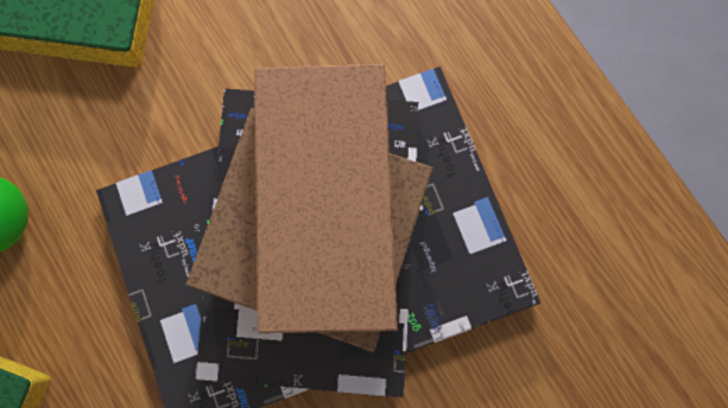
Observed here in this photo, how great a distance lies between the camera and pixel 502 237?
48.1 cm

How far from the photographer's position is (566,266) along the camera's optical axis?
1.640 ft

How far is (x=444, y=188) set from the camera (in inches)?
19.02

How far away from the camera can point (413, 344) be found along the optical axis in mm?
467

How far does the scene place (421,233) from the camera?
478 mm

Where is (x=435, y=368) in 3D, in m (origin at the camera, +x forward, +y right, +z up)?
(0.485, 0.043, -0.100)

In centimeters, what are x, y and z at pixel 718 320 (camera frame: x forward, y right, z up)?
(50.1, 21.4, -7.1)

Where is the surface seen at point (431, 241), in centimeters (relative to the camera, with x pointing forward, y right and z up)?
(47.8, 4.0, -2.3)

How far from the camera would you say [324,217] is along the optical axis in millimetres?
326

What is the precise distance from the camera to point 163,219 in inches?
18.46

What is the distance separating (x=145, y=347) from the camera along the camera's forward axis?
1.498ft

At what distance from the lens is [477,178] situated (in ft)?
1.59
